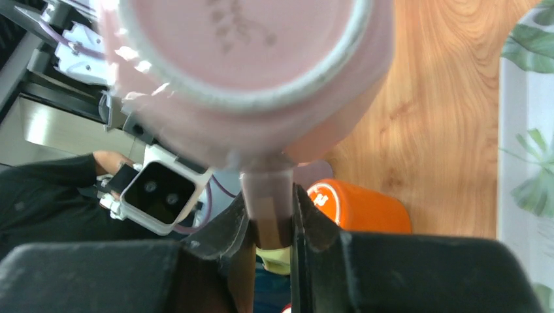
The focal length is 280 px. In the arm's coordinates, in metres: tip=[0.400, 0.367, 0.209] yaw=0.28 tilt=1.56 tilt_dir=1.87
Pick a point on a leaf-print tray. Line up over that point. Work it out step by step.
Leaf-print tray: at (526, 119)
Going straight down, the gripper lands at: (455, 257)
Gap right in the image ≈ 0.094 m
Gap up in the image ≈ 0.080 m
Image right, in the arm's axes = (cos(yaw), sin(yaw)) = (cos(0.28), sin(0.28)) = (0.961, 0.276)
Image up, in the arm's axes = (-sin(yaw), cos(yaw)) = (-0.276, 0.961)
Move = gap right * image right + gap up * image up = 0.094 * (0.961, 0.276) + 0.080 * (-0.276, 0.961) = (0.068, 0.103) m
Target = tip + move = (0.400, 0.367) + (0.068, 0.103) = (0.468, 0.470) m
Length of the move = sqrt(0.068^2 + 0.103^2) = 0.123 m
Already lined up (within 0.02 m)? 0.123 >= 0.02, so no
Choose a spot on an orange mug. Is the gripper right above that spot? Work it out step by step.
Orange mug: at (362, 210)
Going straight down, the gripper lands at: (455, 257)
Gap right in the image ≈ -0.035 m
Gap up in the image ≈ 0.040 m
Image right, in the arm's axes = (cos(yaw), sin(yaw)) = (cos(0.28), sin(0.28)) = (0.961, 0.276)
Image up, in the arm's axes = (-sin(yaw), cos(yaw)) = (-0.276, 0.961)
Move = gap right * image right + gap up * image up = -0.035 * (0.961, 0.276) + 0.040 * (-0.276, 0.961) = (-0.045, 0.029) m
Target = tip + move = (0.400, 0.367) + (-0.045, 0.029) = (0.355, 0.396) m
Length of the move = sqrt((-0.045)^2 + 0.029^2) = 0.054 m
Lined up (within 0.02 m)? 0.054 >= 0.02, so no
